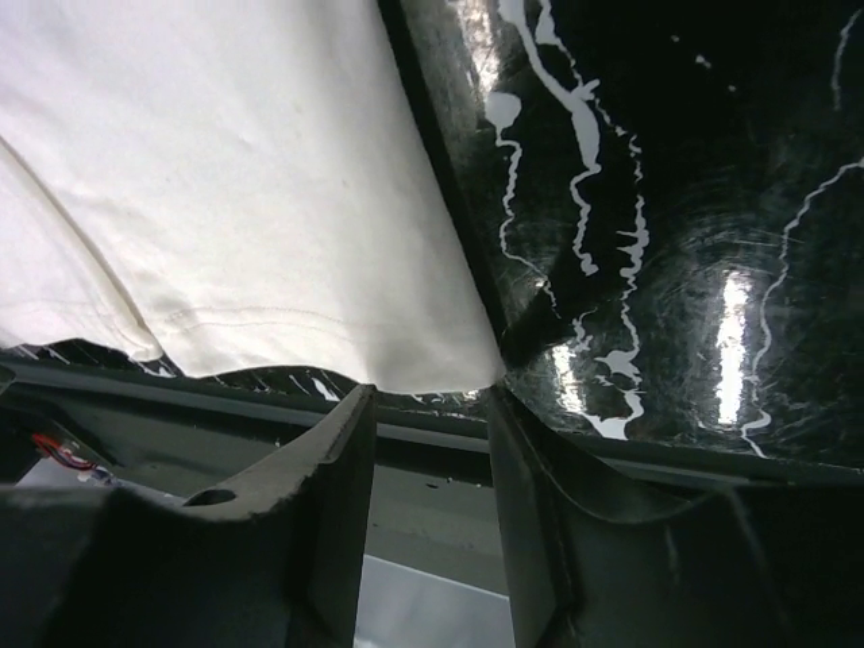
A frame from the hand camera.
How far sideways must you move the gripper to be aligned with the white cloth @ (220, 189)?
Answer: left 0.053 m
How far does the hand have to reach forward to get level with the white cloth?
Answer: approximately 0.032 m
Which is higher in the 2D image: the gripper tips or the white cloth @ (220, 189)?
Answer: the white cloth @ (220, 189)
